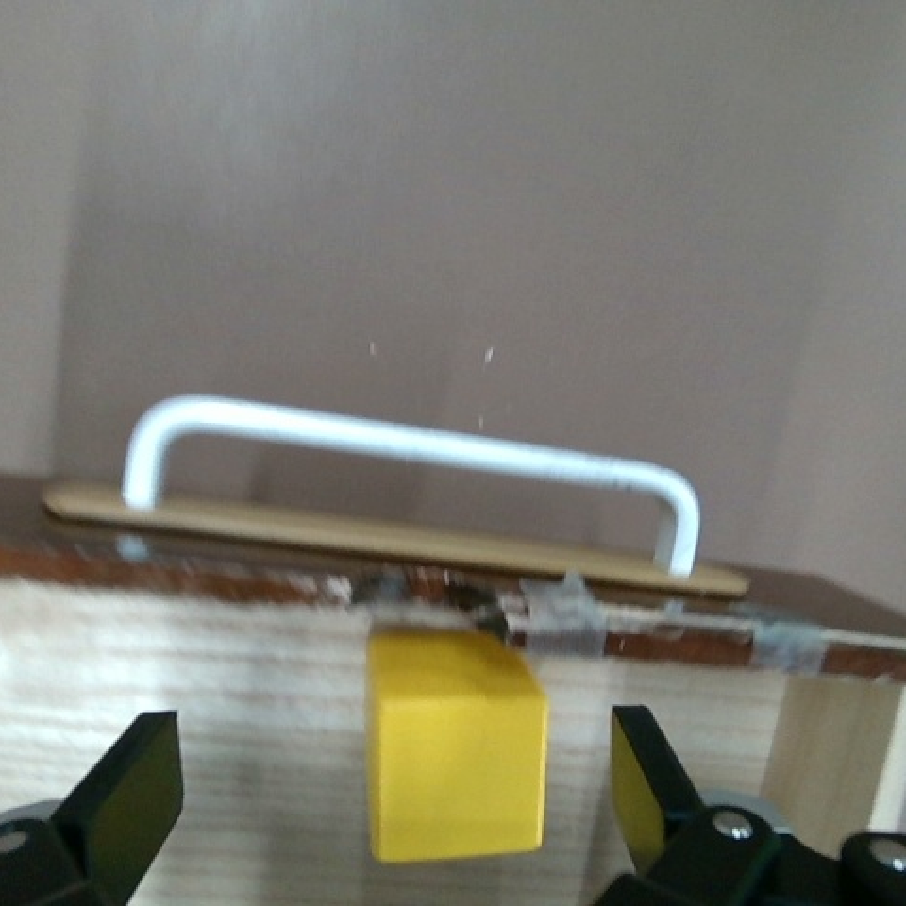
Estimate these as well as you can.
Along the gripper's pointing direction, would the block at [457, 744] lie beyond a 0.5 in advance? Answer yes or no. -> yes
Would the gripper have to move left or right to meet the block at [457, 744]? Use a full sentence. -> To reach the block at [457, 744], the hand has to go right.
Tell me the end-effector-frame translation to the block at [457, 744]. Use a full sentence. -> In the tool frame, the offset from the fingertips to the block at [457, 744] is 0.6 in right, 0.8 in down and 1.1 in forward.
